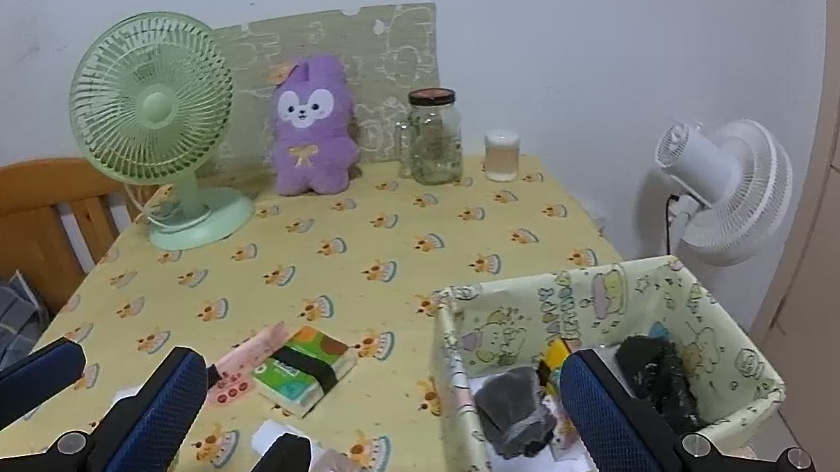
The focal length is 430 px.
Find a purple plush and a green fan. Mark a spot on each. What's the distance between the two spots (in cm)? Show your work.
Purple plush: at (315, 151), depth ~ 63.7 cm
Green fan: at (152, 85), depth ~ 41.4 cm
Difference across the image ~ 16.3 cm
Depth difference = 63.7 - 41.4 = 22.3 cm
Total distance = sqrt(difference across the image**2 + depth difference**2) = sqrt(16.3**2 + 22.3**2) = 27.6 cm
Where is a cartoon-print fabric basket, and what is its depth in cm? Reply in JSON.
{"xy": [492, 326], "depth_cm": 28.7}
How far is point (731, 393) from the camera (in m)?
0.195
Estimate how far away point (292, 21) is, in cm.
64.0
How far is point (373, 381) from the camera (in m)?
0.338
